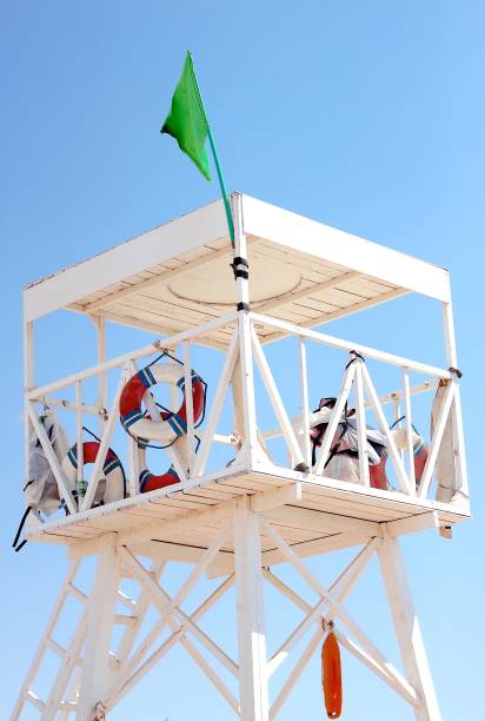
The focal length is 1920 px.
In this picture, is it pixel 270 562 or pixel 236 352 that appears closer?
pixel 236 352

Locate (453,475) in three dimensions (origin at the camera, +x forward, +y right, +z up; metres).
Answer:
(22.94, 2.53, -1.37)

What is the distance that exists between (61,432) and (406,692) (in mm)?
5095

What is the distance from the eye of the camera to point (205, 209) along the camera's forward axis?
21.1 meters

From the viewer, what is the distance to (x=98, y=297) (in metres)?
23.4

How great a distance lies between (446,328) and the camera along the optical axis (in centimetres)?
2338

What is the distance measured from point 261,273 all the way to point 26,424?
132 inches

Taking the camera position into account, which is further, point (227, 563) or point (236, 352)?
point (227, 563)

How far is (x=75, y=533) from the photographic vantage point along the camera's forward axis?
22.6m

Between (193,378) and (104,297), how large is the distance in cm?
255

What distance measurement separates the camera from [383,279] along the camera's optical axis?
2267cm

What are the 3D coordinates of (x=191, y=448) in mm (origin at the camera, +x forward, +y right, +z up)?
(20812, -556, -952)

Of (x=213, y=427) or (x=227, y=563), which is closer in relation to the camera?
(x=213, y=427)

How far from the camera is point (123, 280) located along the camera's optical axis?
74.2 feet

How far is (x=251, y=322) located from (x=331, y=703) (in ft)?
15.4

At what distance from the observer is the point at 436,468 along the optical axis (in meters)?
23.2

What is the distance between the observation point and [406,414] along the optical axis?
22.5 m

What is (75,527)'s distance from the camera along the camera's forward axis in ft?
73.1

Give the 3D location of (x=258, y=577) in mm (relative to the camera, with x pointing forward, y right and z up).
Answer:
(20781, 172, -2355)

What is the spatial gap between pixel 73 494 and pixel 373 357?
3.85 meters

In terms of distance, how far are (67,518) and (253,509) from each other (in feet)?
8.07
